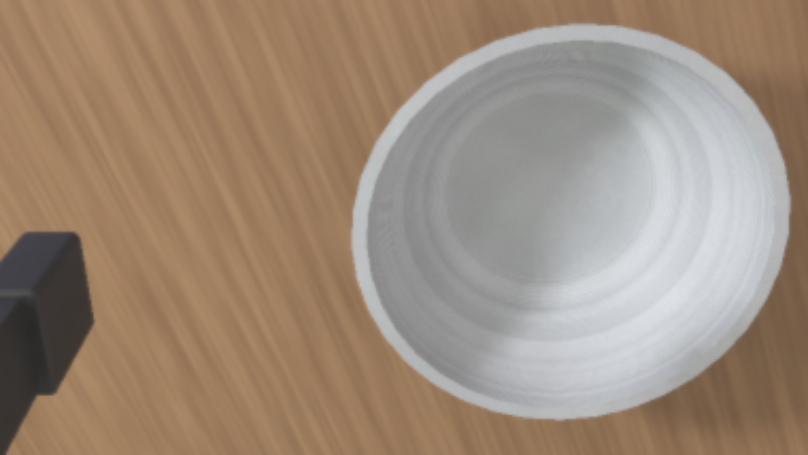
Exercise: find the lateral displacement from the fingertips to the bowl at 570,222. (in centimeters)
Looks like 3.0 cm to the right.
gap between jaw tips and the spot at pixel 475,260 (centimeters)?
roughly 8.6 cm
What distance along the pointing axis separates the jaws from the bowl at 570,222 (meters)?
0.076 m forward.
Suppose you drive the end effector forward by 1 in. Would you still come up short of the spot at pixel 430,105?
yes
